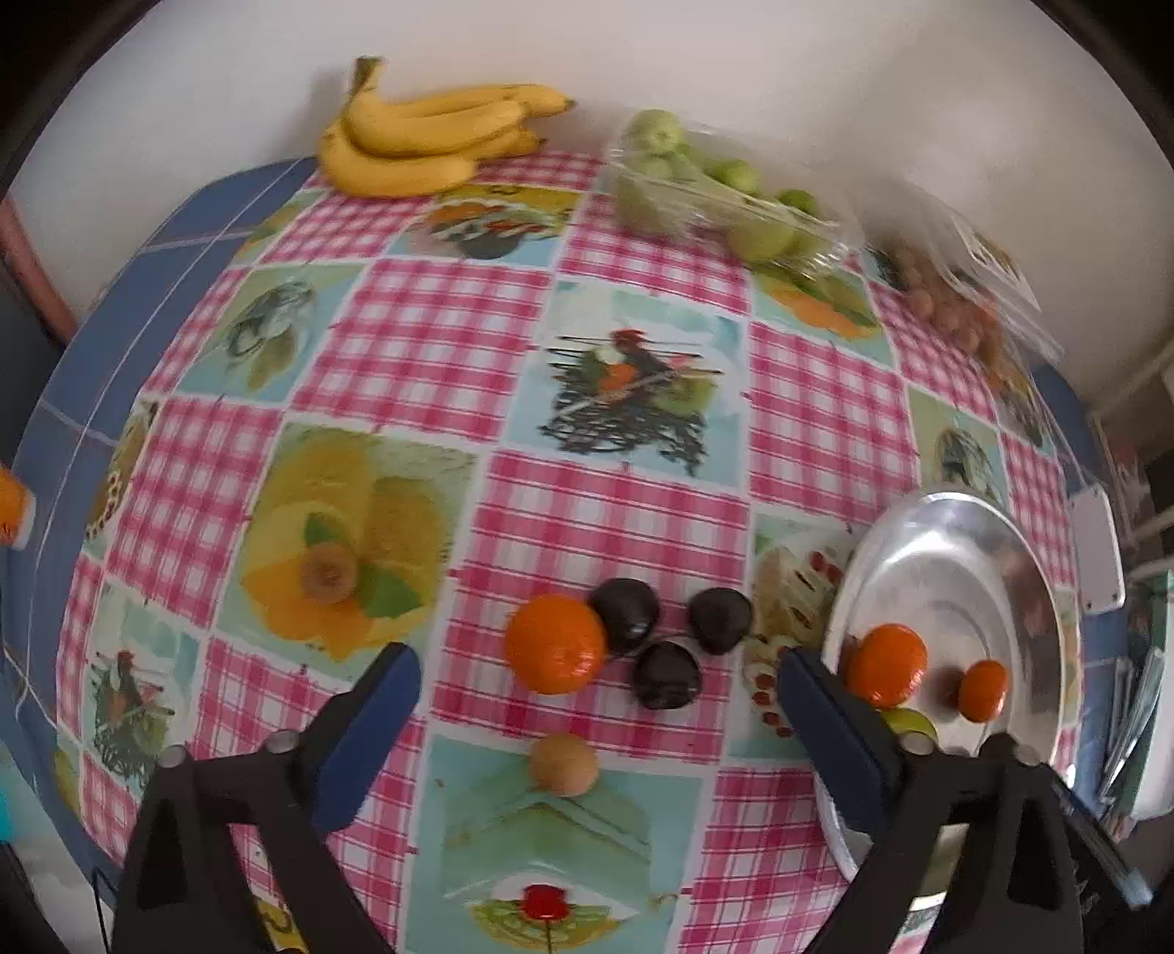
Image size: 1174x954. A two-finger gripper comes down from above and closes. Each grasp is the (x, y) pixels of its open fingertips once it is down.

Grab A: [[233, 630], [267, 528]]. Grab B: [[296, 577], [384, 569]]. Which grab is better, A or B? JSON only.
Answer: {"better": "B", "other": "misses"}

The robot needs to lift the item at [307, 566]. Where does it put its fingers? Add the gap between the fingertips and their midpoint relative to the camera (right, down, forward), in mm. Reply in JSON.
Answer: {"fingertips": [[318, 628], [362, 530]], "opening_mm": 47, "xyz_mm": [-108, 27, 168]}

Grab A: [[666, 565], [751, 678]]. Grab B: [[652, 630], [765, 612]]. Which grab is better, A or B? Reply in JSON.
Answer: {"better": "A", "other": "blocked"}

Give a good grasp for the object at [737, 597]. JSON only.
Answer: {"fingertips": [[685, 575], [743, 661]]}

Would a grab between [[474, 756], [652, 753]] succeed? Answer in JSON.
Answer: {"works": true}

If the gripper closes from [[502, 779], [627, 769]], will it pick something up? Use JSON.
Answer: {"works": true}

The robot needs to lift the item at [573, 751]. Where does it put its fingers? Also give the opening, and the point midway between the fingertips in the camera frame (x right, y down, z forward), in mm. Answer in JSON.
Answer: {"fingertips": [[504, 769], [619, 749]], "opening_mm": 45, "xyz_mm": [-12, 93, 155]}

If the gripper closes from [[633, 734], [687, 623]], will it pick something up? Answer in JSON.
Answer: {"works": false, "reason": "blocked"}

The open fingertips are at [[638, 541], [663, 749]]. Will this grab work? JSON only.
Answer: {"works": true}

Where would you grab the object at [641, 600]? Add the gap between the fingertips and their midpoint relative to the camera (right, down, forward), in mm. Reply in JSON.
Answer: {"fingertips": [[564, 711], [583, 566]], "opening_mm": 58, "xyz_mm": [-8, 47, 170]}

